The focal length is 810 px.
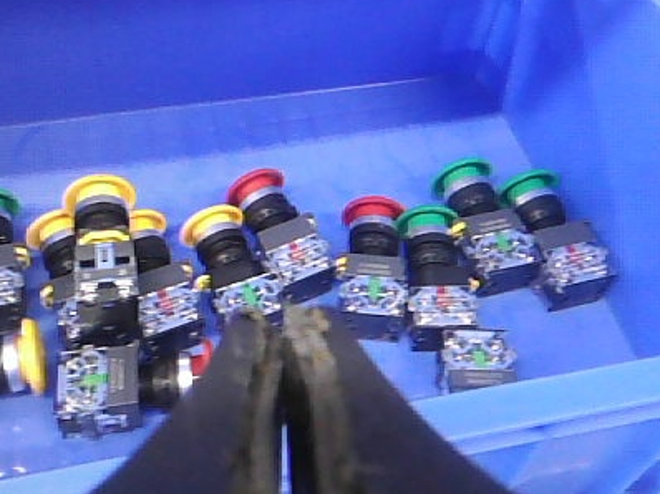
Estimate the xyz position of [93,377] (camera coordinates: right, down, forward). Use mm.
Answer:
(-115, 63, 396)

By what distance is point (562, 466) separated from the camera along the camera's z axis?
0.33m

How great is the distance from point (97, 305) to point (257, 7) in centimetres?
21.5

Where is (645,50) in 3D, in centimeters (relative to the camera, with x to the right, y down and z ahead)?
(15.6, -9.8, 41.0)

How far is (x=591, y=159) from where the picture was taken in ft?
1.55

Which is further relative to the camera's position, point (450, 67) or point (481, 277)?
point (450, 67)

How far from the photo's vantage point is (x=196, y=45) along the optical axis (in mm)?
503

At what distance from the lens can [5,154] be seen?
0.50 m

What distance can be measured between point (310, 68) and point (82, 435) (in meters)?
0.28

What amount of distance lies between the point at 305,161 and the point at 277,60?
0.07 m

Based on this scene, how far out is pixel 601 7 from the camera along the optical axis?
1.439ft

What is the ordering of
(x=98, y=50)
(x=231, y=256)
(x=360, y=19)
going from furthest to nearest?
(x=360, y=19)
(x=98, y=50)
(x=231, y=256)

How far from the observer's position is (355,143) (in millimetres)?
540

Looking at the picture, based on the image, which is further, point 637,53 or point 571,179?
point 571,179

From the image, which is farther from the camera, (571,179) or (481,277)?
(571,179)

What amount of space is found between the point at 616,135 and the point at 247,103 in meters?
0.24

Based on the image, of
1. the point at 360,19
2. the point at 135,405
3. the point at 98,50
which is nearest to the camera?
the point at 135,405

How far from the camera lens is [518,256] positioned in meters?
0.46

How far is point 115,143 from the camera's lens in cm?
51.8

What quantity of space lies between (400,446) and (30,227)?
15.74 inches

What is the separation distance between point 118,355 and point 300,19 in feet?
0.79

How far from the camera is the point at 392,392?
0.09m

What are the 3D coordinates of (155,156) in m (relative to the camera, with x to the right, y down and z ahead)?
(-0.113, -0.058, 0.516)
